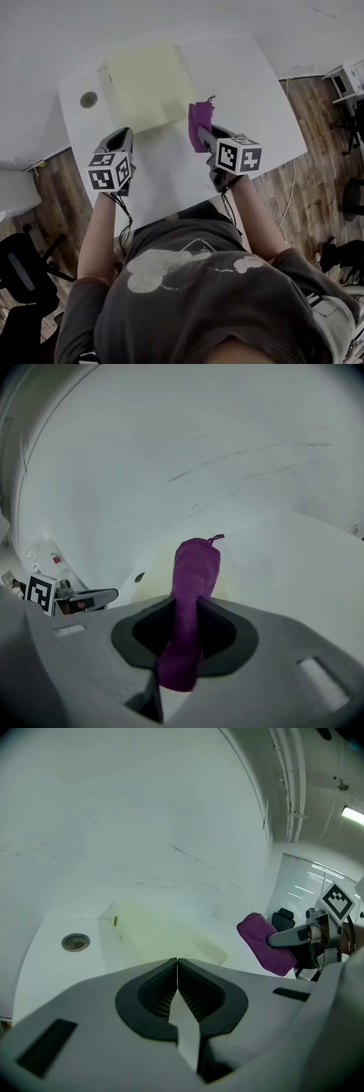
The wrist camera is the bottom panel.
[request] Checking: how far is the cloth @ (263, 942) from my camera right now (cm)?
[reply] 18.5
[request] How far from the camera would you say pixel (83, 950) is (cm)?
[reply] 17.6
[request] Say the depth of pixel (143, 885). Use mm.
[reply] 367
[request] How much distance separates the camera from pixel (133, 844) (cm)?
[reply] 28.8
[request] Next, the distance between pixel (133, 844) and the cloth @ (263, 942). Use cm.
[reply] 42.9
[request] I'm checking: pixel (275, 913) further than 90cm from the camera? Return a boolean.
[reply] True
